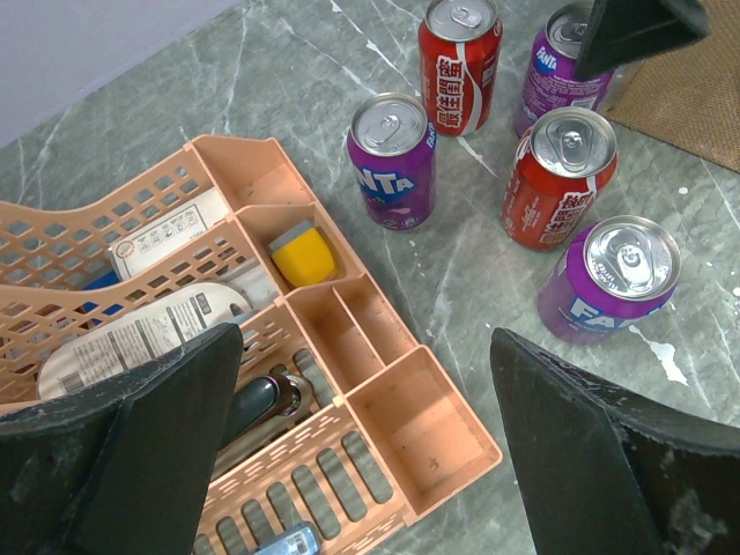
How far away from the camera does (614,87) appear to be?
41.7 cm

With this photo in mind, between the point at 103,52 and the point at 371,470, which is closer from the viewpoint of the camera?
the point at 371,470

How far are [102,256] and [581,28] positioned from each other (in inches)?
17.10

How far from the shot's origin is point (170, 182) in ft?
1.35

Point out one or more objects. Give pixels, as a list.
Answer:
- orange mesh rack [399,422]

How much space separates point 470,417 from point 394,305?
0.412 ft

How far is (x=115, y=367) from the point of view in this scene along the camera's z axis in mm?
356

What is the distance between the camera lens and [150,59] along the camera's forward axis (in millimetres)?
528

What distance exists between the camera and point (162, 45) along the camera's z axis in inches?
20.84

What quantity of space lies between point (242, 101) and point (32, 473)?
0.49 meters

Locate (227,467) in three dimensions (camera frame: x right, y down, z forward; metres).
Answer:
(-0.108, 0.143, 0.344)

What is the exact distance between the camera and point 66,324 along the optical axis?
345 millimetres

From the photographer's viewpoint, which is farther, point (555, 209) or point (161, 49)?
point (161, 49)

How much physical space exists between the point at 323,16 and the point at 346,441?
45.5 centimetres

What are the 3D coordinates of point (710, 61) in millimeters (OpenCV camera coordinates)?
(263, -168, 345)

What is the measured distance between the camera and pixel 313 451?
1.179 feet

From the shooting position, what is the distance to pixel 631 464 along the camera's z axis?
71 mm

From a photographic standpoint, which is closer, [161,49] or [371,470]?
[371,470]
